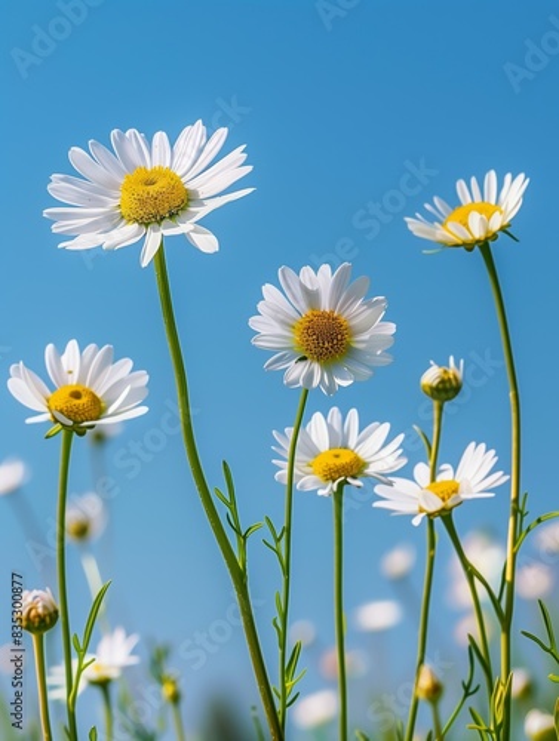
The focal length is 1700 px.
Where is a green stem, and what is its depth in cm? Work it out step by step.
Position in the image: (288, 557)
Opposite edges: (282, 729), (303, 389)
Span in pixels = √((303 − 282)² + (729 − 389)²) = 341 px
Physical span ≈ 6.2 cm
Depth = focal length × physical span / span in pixels = 1700 × 6.2 / 341 = 30.9 cm
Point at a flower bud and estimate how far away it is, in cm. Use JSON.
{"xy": [442, 381], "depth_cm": 34.4}
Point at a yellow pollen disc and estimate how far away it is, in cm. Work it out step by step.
Position in the image: (151, 196)
Opposite edges: (120, 202), (186, 188)
Span in pixels = √((186 − 120)² + (202 − 188)²) = 67 px
Physical span ≈ 1.2 cm
Depth = focal length × physical span / span in pixels = 1700 × 1.2 / 67 = 30.4 cm
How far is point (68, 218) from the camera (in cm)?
31.8
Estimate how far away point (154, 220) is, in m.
0.311
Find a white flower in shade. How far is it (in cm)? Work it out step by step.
Position in the image: (146, 190)
Opposite edges: (45, 214), (249, 166)
Span in pixels = √((249 − 45)² + (214 − 166)²) = 210 px
Physical span ≈ 4.0 cm
Depth = focal length × physical span / span in pixels = 1700 × 4.0 / 210 = 32.4 cm
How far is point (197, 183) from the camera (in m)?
0.319
